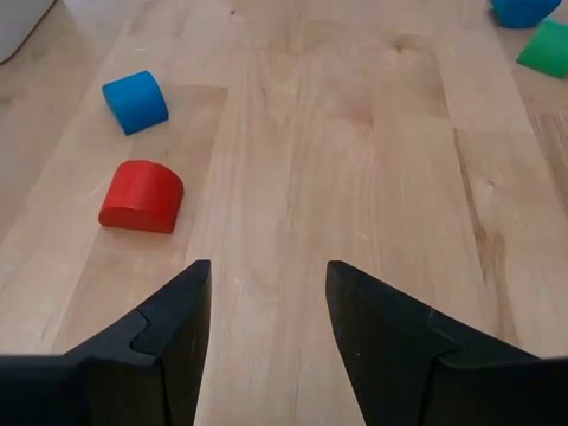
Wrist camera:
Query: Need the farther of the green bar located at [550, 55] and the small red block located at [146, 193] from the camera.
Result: green bar
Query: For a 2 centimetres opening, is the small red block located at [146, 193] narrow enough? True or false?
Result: false
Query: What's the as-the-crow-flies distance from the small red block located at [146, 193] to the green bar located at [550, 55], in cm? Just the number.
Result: 27.6
